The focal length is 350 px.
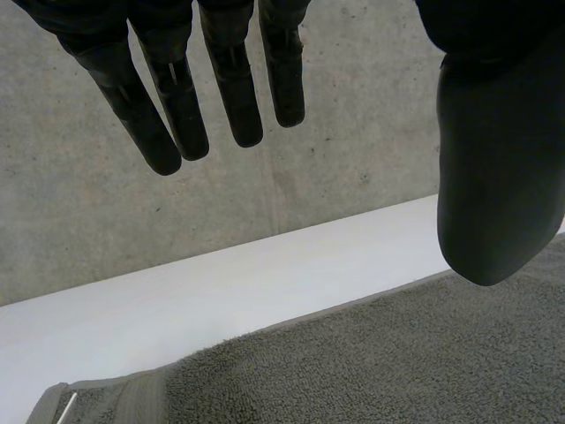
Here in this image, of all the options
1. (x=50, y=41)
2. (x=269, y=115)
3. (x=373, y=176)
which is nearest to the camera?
(x=50, y=41)

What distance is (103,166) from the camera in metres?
0.570

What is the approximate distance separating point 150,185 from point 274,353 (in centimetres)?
39.8

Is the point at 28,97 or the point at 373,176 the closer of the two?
the point at 28,97

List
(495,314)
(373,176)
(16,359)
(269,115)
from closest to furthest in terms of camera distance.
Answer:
(495,314) < (16,359) < (269,115) < (373,176)

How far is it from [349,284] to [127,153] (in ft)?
1.371

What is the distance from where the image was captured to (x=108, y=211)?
58.5cm

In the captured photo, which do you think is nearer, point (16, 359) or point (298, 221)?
point (16, 359)

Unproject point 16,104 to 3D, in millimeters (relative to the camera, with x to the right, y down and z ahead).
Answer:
(-400, -165, 515)

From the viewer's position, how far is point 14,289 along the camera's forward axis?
559mm

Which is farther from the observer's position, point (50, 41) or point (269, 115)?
point (269, 115)

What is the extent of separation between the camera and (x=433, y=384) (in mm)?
270

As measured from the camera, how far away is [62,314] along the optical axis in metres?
0.491

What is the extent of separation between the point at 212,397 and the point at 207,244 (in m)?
0.394

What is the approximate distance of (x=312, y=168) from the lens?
0.699 m

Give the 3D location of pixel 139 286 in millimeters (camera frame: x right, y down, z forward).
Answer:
(-229, 114, 547)

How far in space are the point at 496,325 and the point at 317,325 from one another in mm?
171

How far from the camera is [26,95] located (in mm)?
517

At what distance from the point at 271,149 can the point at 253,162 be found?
0.141ft

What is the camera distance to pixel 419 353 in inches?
11.77

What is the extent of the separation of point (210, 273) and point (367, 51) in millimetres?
525

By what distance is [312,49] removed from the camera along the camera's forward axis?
65.0 centimetres

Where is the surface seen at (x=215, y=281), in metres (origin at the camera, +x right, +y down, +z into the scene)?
(-0.101, 0.100, 0.520)
